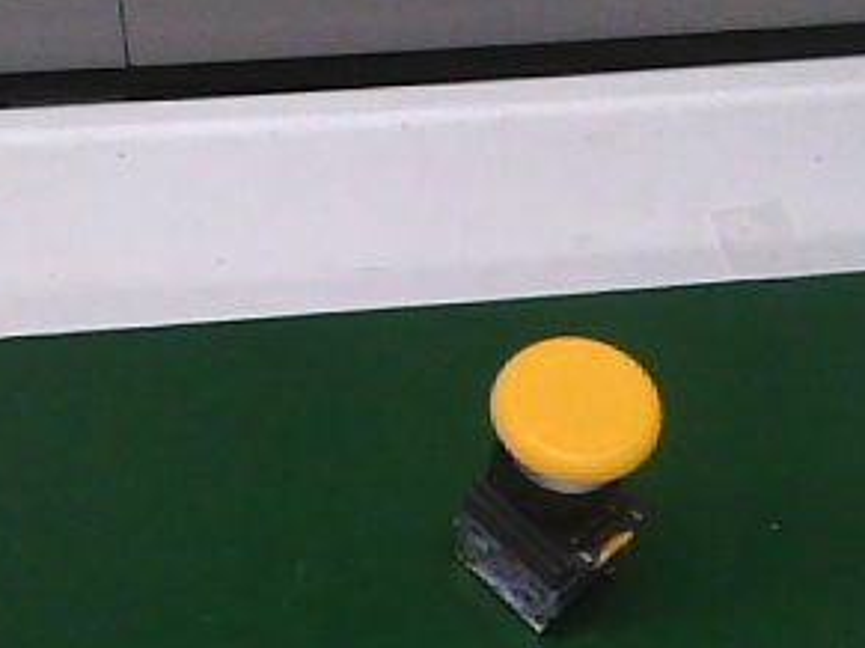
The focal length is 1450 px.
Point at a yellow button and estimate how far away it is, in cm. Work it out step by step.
Pixel: (575, 405)
Endpoints: (491, 410), (661, 410)
Size in pixels = 661 - 491 = 170 px
True size ≈ 3.6 cm
Distance = focal length * true size / size in pixels = 1450 * 3.6 / 170 = 30.7 cm
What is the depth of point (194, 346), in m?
0.42
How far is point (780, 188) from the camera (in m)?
0.56
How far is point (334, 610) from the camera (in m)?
0.38
